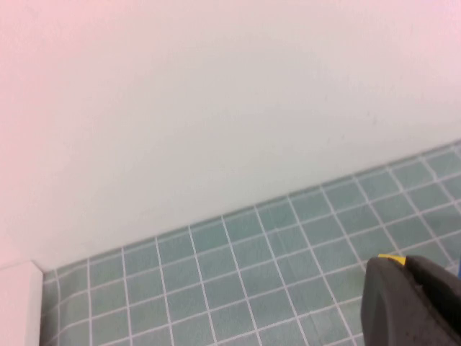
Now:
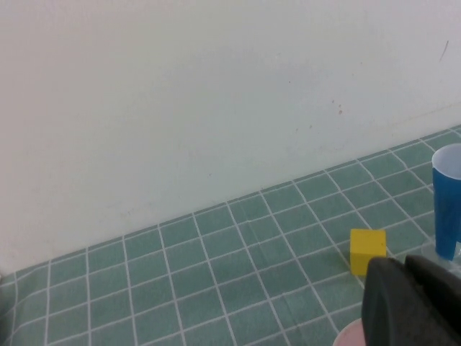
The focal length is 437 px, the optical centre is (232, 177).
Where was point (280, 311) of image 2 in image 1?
[307, 331]
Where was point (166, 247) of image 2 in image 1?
[197, 253]
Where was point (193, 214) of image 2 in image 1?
[222, 218]
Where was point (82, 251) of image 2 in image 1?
[117, 252]
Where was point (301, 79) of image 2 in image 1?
[336, 97]
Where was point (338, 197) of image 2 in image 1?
[365, 209]
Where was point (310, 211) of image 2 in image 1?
[337, 223]
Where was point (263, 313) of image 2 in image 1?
[291, 331]
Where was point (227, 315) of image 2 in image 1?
[257, 330]
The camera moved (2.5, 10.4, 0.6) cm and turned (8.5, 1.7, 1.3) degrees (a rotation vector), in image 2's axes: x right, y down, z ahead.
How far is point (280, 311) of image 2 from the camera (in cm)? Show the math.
Match in image 1: (307, 331)
Lens distortion: small
Without the rotation = (307, 331) rotated by (-8.5, -1.7, -1.3) degrees = (303, 406)
Parallax in y = 406 - 311 = 95 px
Pixels from centre = 406 - 177 = 229 px
Depth = (focal length * move down - pixels from centre * move ahead) / parallax = (437 * 10.4 - 229 * 0.6) / 95 = (4544.8 - 137.4) / 95 = 4407.4 / 95 = 46.4 cm
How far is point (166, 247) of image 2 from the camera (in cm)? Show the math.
Match in image 1: (197, 253)
Lens distortion: small
Without the rotation = (197, 253) rotated by (-8.5, -1.7, -1.3) degrees = (185, 323)
Parallax in y = 323 - 247 = 76 px
Pixels from centre = 323 - 177 = 146 px
Depth = (focal length * move down - pixels from centre * move ahead) / parallax = (437 * 10.4 - 146 * 0.6) / 76 = (4544.8 - 87.6) / 76 = 4457.2 / 76 = 58.6 cm
